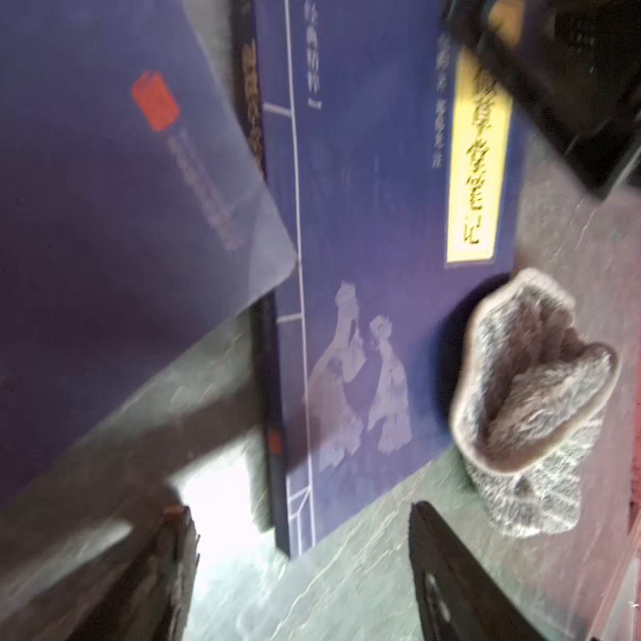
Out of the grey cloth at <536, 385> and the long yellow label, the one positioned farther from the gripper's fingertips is the long yellow label.
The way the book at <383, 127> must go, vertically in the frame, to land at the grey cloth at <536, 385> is down.
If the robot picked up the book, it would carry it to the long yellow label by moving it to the right in the frame.
